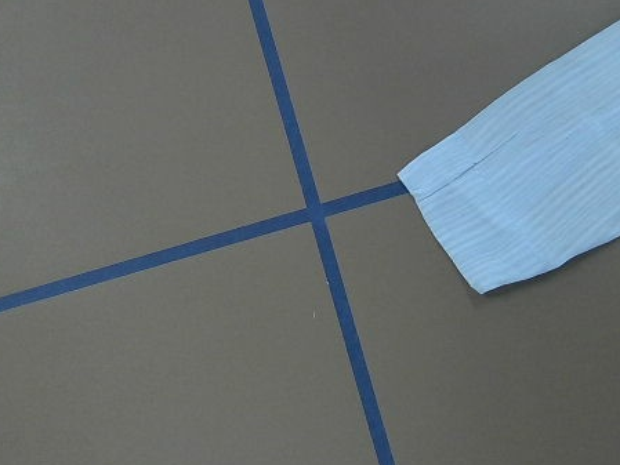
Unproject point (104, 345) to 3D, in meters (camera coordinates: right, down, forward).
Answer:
(-0.143, 0.079, 0.449)

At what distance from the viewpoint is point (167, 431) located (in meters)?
0.438

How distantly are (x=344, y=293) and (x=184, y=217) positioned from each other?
0.125 meters

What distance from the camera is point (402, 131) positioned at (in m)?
0.444

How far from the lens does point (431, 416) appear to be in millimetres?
421

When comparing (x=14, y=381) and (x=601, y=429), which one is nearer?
(x=601, y=429)

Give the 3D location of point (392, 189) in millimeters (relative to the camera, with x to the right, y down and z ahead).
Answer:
(57, -29, 441)

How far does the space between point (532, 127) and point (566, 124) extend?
2.3cm

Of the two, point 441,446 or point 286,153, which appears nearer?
point 441,446

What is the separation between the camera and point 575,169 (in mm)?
428

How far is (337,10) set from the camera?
0.459m

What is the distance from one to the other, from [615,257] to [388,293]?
0.491ft

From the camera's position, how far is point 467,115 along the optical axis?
0.441 metres

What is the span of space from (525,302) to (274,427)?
186 mm

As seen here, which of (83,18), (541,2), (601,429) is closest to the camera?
(601,429)

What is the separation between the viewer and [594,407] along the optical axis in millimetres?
412

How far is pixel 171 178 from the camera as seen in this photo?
1.501 ft

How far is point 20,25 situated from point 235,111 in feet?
0.595

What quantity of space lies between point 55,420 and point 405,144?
0.308m

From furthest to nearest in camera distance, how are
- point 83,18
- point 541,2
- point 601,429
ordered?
point 83,18, point 541,2, point 601,429

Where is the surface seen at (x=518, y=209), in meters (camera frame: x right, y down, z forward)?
(0.140, -0.016, 0.429)

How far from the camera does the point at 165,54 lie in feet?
1.538

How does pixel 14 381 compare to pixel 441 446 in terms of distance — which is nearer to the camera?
pixel 441 446
